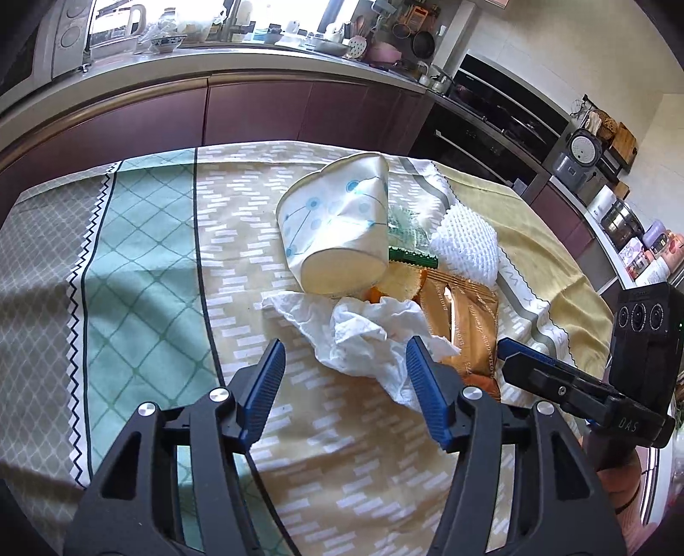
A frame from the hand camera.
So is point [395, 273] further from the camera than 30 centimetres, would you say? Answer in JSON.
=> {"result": false}
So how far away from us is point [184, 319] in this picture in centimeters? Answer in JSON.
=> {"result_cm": 12.5}
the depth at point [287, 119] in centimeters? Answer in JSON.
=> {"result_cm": 64.6}
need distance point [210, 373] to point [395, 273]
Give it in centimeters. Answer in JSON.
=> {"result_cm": 13.3}
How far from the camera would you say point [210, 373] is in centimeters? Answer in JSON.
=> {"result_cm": 11.5}
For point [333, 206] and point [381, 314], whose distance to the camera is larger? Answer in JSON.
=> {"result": "point [333, 206]"}
